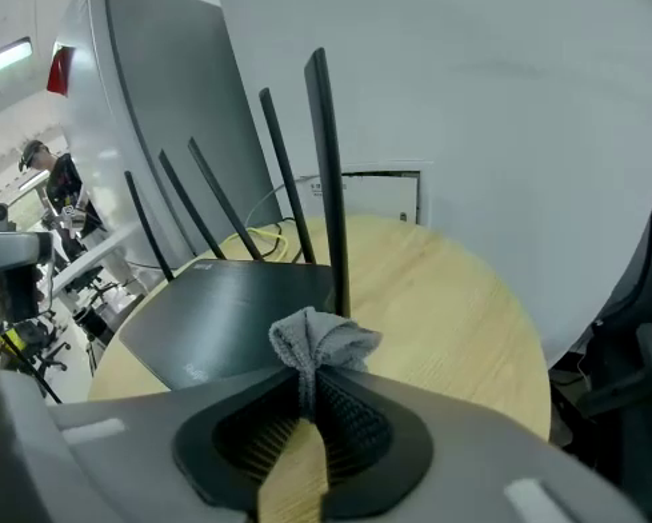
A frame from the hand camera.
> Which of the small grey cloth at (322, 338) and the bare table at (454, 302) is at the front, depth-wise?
the small grey cloth
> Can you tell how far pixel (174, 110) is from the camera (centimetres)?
about 35.0 centimetres
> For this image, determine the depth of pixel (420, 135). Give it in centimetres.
about 30.2 centimetres
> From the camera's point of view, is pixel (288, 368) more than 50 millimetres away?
yes
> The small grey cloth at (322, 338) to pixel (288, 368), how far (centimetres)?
about 2.4 centimetres
